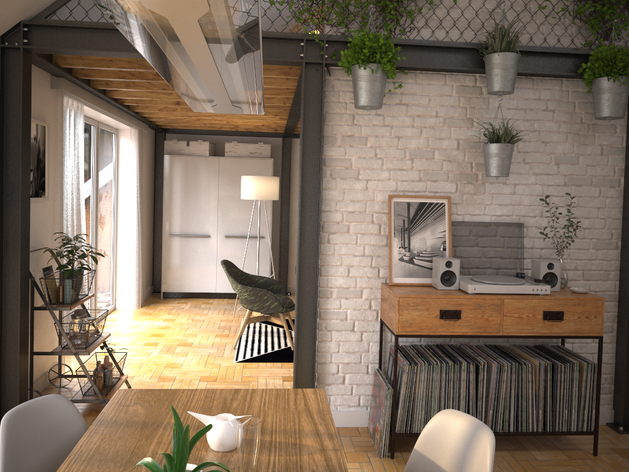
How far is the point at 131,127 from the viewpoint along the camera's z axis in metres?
6.43

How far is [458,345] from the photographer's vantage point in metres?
3.65

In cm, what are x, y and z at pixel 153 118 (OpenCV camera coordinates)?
(-200, -117, 676)

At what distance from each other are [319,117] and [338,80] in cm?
28

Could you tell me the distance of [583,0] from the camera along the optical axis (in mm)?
3617

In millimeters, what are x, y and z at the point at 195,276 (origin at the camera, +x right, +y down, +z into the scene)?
(-1668, 893, 7596)

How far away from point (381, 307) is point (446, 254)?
0.54 meters

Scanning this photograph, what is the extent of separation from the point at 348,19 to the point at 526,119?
1352mm

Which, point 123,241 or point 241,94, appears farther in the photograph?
point 123,241

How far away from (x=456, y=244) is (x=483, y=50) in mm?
1248

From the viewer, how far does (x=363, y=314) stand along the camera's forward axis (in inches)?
141

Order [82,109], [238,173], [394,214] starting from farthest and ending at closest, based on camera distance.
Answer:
[238,173] → [82,109] → [394,214]

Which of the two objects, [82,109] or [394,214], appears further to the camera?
[82,109]

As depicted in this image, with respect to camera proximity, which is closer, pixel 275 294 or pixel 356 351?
pixel 356 351

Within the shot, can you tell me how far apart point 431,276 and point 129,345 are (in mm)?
3242

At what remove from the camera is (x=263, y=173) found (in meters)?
7.63

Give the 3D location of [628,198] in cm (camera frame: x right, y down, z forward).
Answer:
(211, -10, 365)

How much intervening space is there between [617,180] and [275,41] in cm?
248

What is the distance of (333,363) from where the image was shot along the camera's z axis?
358cm

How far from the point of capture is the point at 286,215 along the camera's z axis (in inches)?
322

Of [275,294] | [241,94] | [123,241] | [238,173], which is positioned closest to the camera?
[241,94]

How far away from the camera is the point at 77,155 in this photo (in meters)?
4.56

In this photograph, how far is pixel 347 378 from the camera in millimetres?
3593
